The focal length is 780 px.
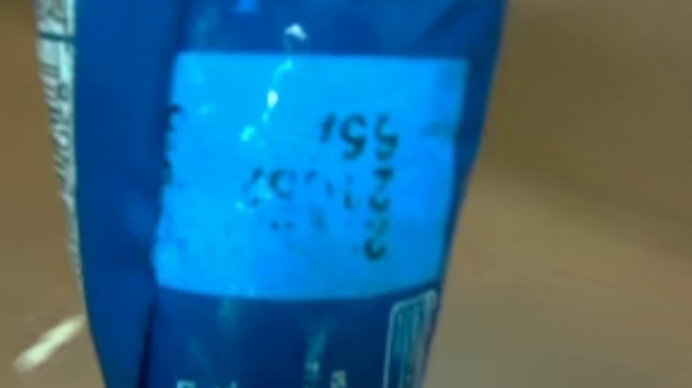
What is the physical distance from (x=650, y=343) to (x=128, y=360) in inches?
13.76

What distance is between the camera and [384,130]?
0.196 ft

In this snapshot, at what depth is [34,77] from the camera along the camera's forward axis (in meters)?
0.402

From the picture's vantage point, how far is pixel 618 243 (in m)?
0.400

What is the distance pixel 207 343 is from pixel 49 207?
0.329 meters

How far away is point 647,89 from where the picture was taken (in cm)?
34.0

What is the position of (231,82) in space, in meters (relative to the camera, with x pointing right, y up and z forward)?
(-0.009, 0.008, 0.058)

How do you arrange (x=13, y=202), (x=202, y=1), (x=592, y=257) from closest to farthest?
(x=202, y=1) < (x=13, y=202) < (x=592, y=257)

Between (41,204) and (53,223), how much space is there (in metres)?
0.013

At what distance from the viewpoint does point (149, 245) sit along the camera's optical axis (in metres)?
0.061

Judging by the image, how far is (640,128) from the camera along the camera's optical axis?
0.356m

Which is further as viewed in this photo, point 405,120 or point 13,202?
point 13,202

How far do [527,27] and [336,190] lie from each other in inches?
11.61

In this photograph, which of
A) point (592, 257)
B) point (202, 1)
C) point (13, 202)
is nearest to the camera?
point (202, 1)

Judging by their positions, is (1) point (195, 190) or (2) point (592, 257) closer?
(1) point (195, 190)

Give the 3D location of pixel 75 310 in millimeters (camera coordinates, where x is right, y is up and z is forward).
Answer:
(-122, -52, 336)

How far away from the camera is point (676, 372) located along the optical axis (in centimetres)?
36.6

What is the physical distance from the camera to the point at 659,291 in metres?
0.388

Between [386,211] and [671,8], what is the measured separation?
28.7 cm

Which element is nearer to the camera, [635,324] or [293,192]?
[293,192]

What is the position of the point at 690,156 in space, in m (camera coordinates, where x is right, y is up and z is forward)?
(0.148, 0.015, 0.359)

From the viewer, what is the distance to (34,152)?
377 mm
